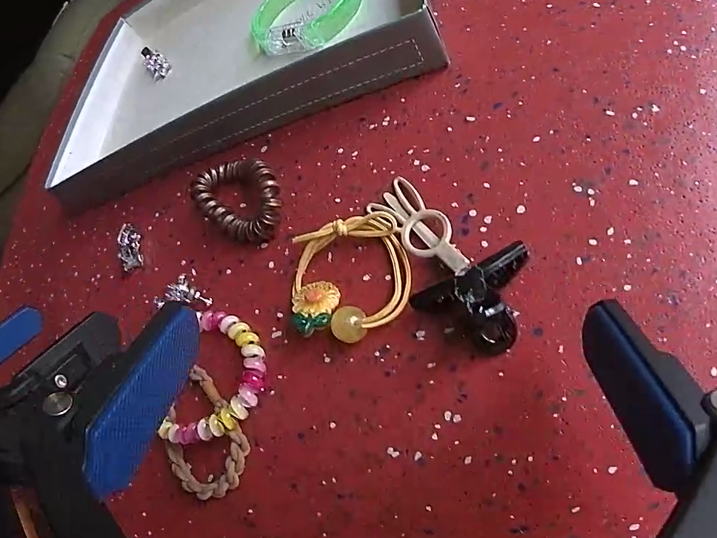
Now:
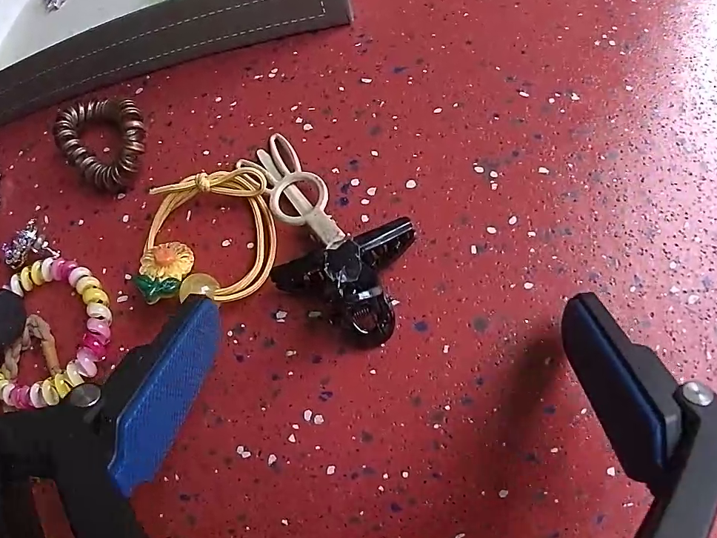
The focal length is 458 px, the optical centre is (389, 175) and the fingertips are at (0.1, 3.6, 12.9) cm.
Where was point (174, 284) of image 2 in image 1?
[326, 318]
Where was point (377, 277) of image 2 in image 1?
[499, 295]
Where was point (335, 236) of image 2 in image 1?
[461, 263]
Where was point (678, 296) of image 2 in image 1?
out of view
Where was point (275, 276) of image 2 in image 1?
[413, 302]
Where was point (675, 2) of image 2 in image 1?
out of view
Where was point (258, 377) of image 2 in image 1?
[403, 388]
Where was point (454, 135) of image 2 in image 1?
[553, 161]
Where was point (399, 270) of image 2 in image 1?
[517, 285]
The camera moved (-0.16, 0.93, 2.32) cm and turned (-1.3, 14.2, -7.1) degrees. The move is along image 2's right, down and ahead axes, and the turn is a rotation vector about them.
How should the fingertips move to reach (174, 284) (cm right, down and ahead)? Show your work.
Match in image 1: (326, 318)
Lens distortion: too large to triangulate
Depth ≈ 12.6 cm
Right of the camera ≈ -6.6 cm
Down from the camera ≈ 3.3 cm
From the fingertips = (right, down, depth) − fingertips = (-6.6, 3.3, 12.6) − (0.1, 3.6, 12.9) = (-6.7, -0.3, -0.3) cm
Is that point where the fingertips would close? no
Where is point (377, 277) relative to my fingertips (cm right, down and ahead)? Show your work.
Match in image 1: (499, 295)
Lens distortion: too large to triangulate
Depth ≈ 11.6 cm
Right of the camera = (x − centre x) × depth / focal length = (377 − 389) × 11.6 / 458 = -0.3 cm
Down from the camera = (y − centre y) × depth / focal length = (277 − 175) × 11.6 / 458 = 2.6 cm
From the fingertips = (right, down, depth) − fingertips = (-0.3, 2.6, 11.6) − (0.1, 3.6, 12.9) = (-0.4, -1.0, -1.3) cm
Is that point where the fingertips would close? maybe
